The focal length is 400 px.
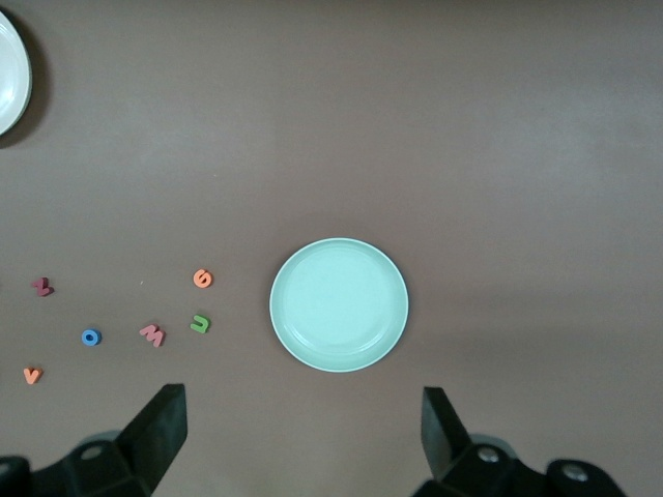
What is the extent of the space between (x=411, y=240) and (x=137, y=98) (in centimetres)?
44.1

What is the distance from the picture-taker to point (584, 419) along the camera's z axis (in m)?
0.619

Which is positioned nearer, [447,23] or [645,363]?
[447,23]

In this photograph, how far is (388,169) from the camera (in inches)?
22.55

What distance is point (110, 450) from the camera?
0.348 feet

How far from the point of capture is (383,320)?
1.946 ft

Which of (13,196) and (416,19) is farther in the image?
(13,196)

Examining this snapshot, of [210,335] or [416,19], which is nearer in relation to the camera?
[416,19]

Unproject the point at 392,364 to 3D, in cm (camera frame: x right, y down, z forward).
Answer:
(8.9, 17.5, 61.1)

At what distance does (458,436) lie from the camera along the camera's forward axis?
0.114 metres

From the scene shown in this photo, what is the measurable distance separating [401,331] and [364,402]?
134mm

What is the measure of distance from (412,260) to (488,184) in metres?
0.153

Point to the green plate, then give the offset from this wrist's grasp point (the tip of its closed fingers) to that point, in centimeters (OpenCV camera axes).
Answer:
(340, 305), offset (2.0, 2.3, 43.1)

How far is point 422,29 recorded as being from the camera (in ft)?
1.796

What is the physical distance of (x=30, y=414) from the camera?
631mm

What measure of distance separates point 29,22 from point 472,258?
0.708 m

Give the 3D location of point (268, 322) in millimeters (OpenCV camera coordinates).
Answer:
(-98, 109, 606)

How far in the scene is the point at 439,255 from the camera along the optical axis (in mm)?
588
